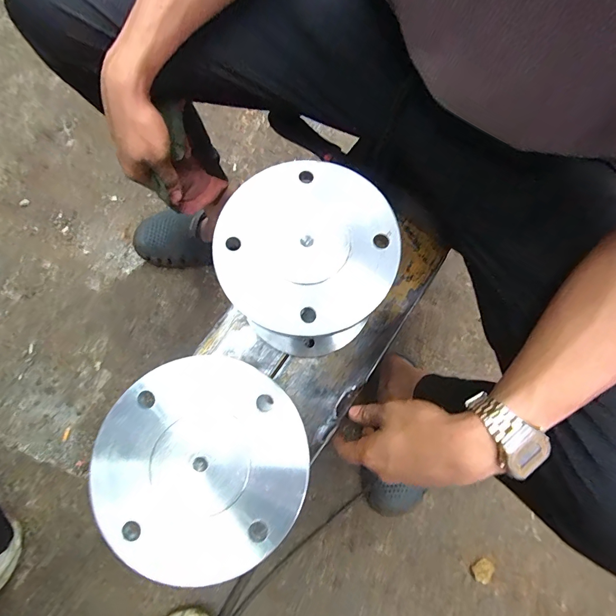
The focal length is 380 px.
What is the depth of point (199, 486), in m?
0.28
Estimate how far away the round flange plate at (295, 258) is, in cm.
33.3
